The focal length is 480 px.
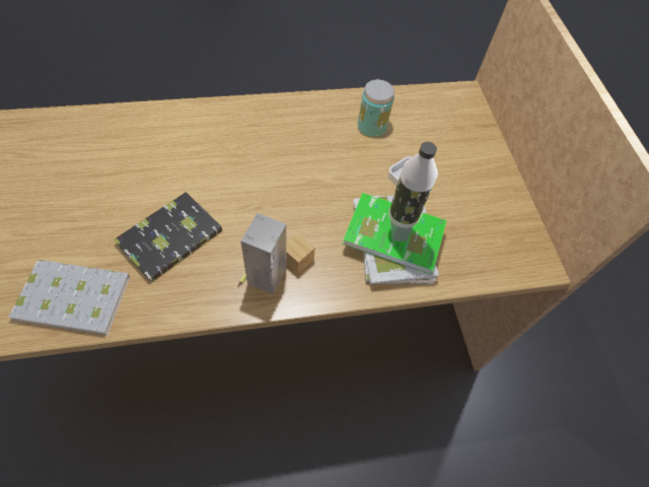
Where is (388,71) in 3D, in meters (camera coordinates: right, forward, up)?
(0.329, 2.465, 0.879)

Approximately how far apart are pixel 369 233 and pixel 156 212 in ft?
1.617

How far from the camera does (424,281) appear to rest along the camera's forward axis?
108.1cm

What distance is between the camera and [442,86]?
1.428m

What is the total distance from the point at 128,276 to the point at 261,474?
80.5 cm

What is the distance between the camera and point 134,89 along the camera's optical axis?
2.279 m

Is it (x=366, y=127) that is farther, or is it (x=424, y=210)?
(x=366, y=127)

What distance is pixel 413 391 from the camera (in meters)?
1.641

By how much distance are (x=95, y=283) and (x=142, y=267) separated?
0.322ft

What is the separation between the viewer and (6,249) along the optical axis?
106.3cm

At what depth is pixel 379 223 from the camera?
3.618 ft

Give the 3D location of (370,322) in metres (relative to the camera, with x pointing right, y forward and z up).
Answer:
(0.168, 1.759, -0.287)

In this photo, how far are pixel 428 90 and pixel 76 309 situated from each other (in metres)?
1.088

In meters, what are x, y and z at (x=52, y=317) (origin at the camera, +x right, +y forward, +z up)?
(-0.550, 0.974, -0.148)

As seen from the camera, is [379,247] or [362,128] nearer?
[379,247]

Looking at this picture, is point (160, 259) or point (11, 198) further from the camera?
point (11, 198)

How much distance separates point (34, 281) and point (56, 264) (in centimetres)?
5.3

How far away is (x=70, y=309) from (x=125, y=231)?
0.664 ft

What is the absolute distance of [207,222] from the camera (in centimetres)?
110.9

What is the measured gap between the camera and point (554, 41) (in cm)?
108.3

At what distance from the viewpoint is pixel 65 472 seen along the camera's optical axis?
144.8cm
